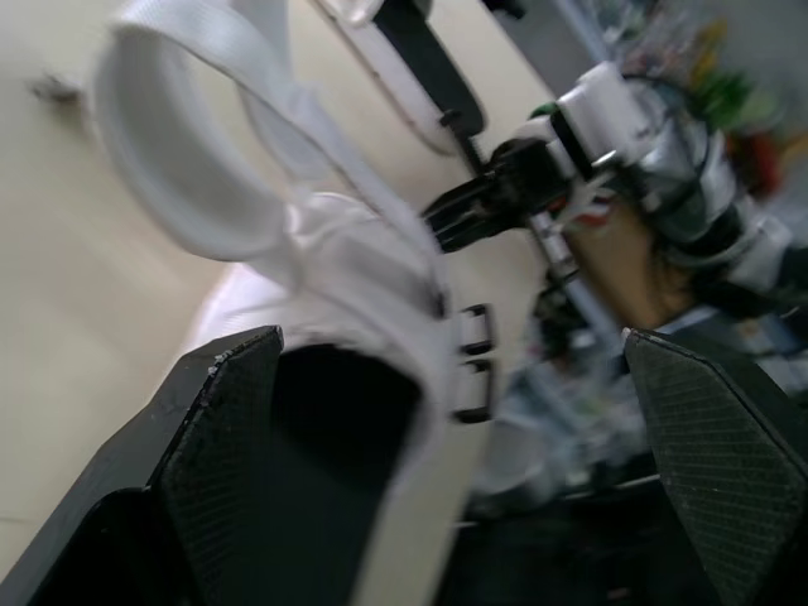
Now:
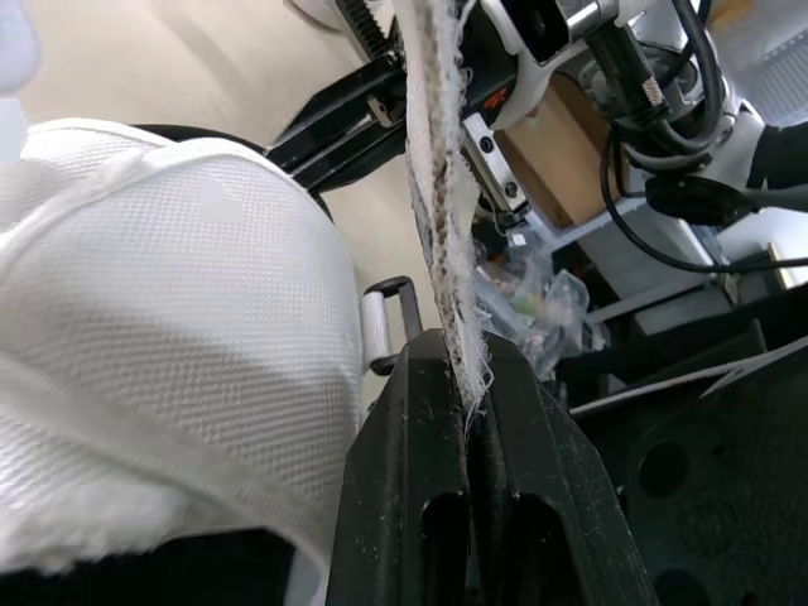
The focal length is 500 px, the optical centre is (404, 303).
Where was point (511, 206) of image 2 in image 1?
[560, 270]
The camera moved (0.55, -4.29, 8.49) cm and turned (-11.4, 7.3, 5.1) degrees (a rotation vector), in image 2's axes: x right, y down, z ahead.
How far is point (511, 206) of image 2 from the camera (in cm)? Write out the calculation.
In image 1: (560, 270)
Lens distortion: small
With the camera's turn undone = (560, 270) rotated by (11.4, -7.3, -5.1) degrees = (489, 159)
Shift in y = 159 - 206 = -47 px
Pixels from centre = 159 - 303 = -144 px
Depth = (focal length * move down - pixels from centre * move ahead) / shift = (500 * (-4.29) - (-144) * 8.49) / (-47) = (-2145 - (-1222.56)) / (-47) = -922.44 / (-47) = 19.6 cm
